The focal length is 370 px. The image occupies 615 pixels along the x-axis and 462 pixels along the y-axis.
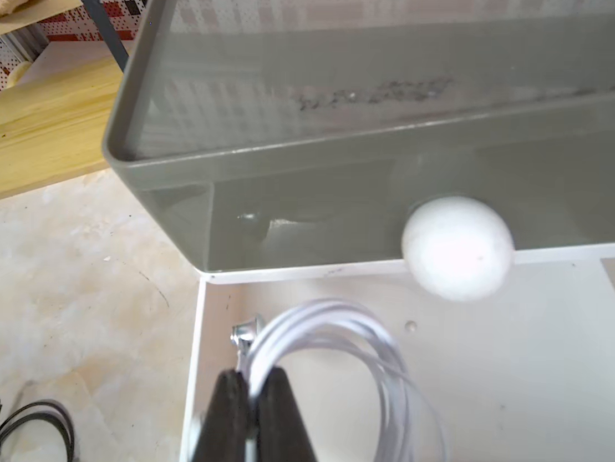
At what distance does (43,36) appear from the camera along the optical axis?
1.803 ft

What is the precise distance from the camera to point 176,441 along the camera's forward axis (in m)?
0.269

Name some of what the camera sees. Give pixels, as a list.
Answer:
- white coil [386, 378]

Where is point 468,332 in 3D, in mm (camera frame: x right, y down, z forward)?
(77, 45, 207)

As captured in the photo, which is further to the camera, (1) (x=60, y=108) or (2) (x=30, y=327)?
(1) (x=60, y=108)

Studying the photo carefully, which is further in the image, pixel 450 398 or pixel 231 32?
pixel 450 398

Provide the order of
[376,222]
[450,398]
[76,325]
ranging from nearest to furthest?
[376,222] → [450,398] → [76,325]

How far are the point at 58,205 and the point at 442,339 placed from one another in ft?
1.283

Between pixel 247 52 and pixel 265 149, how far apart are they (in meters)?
0.052

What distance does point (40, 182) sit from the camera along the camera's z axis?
38.8cm

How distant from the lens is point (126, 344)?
30.3cm

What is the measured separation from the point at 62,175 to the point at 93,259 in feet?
0.398

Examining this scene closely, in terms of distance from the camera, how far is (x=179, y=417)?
0.275 metres

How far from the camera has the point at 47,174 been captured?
0.389 metres

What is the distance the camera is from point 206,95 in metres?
0.121

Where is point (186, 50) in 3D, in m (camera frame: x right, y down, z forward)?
(-0.048, -0.066, 0.135)

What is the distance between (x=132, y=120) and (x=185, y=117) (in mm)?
19

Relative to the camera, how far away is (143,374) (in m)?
0.290
